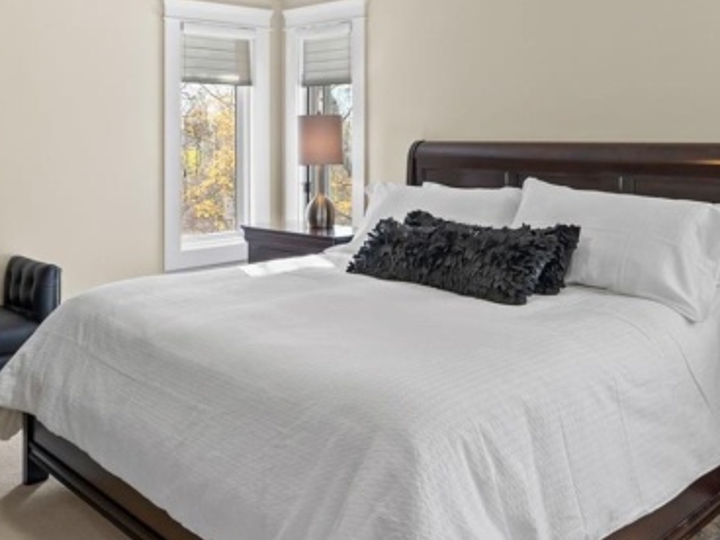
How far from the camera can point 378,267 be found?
3467 millimetres

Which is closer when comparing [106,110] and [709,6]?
[709,6]

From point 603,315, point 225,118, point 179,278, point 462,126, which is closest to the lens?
point 603,315

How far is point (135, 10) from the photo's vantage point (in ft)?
16.4

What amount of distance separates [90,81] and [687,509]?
409 cm

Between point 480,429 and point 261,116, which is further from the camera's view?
point 261,116

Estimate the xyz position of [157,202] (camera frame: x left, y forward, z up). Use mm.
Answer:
(1359, 5320, 480)

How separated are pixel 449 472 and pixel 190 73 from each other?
4.25 metres

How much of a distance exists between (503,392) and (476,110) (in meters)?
2.81

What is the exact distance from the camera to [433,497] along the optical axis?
176cm

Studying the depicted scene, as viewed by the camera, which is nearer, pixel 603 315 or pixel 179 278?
pixel 603 315

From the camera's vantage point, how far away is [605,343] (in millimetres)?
2452

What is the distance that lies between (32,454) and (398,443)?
2.07m

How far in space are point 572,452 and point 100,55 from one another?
400 centimetres

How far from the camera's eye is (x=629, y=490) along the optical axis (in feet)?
7.51

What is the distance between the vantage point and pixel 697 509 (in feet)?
8.98

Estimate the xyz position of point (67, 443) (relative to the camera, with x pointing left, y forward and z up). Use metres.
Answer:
(1.09, 3.08, -0.63)

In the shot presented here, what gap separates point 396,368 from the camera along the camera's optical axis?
84.3 inches

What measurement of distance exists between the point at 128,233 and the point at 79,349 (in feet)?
7.86

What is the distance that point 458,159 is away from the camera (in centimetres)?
448

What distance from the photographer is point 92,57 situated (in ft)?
16.0

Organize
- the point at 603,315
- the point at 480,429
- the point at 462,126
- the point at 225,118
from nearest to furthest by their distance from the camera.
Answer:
the point at 480,429 < the point at 603,315 < the point at 462,126 < the point at 225,118

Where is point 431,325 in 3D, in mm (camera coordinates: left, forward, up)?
(-241, 2588, -172)
